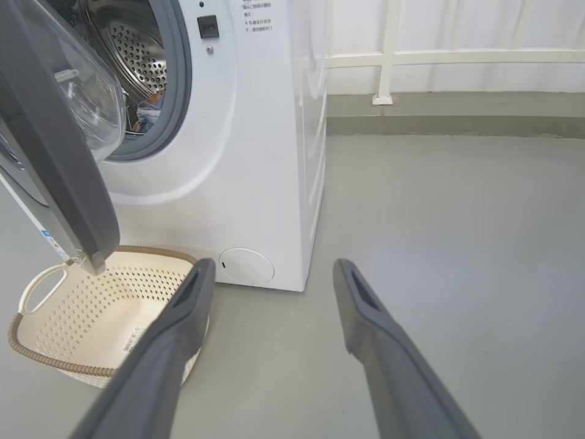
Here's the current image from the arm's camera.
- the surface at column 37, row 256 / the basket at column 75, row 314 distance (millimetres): 348
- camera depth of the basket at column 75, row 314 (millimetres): 508
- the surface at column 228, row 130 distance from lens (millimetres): 370
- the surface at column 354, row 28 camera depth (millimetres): 954
